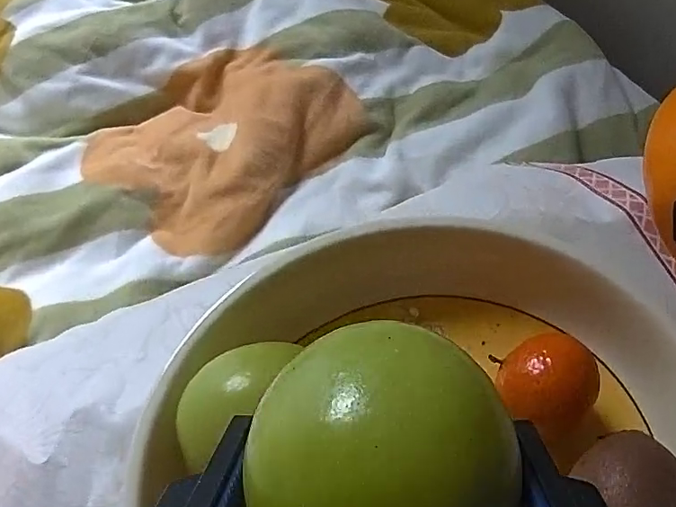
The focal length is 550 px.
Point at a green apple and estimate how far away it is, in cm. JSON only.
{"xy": [384, 460], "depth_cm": 8.0}
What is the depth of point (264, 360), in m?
0.149
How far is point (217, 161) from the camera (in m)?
0.487
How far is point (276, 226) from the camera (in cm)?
47.0
